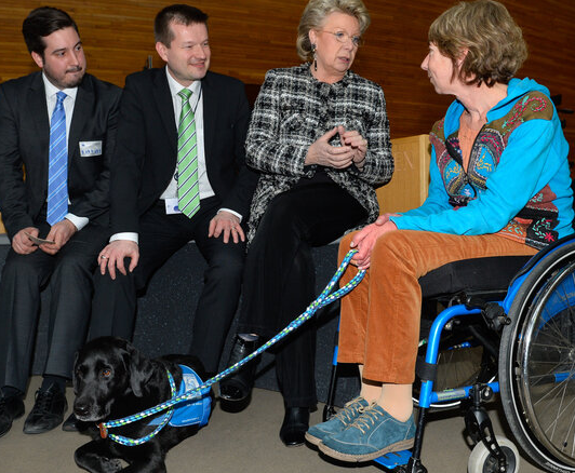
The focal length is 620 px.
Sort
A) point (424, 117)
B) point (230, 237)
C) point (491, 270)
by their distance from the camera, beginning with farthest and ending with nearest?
1. point (424, 117)
2. point (230, 237)
3. point (491, 270)

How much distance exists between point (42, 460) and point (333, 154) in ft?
3.93

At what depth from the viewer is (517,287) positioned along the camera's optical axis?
55.3 inches

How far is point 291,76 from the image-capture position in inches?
83.2

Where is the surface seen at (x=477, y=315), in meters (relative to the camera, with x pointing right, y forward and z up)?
(0.47, 1.54, -0.20)

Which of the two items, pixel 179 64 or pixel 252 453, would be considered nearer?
pixel 252 453

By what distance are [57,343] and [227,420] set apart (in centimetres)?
60

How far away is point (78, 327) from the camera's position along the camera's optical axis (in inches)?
81.2

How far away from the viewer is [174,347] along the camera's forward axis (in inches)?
96.8

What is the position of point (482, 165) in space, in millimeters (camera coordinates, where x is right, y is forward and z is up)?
(477, 1520, 173)

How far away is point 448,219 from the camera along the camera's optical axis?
147 cm

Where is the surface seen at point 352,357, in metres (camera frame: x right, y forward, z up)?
(0.17, 1.60, -0.31)

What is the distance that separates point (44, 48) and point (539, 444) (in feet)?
6.78

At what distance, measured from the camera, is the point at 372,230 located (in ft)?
5.06

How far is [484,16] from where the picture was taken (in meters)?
1.51

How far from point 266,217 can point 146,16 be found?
3.66 meters

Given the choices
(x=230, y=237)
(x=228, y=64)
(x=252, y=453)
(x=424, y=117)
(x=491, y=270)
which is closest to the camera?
(x=491, y=270)

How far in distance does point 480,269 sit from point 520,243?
16 centimetres

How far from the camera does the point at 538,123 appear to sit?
142cm

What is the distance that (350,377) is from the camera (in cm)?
208

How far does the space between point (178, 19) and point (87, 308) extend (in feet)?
3.36

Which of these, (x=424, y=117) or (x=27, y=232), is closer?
(x=27, y=232)

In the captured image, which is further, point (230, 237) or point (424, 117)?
point (424, 117)
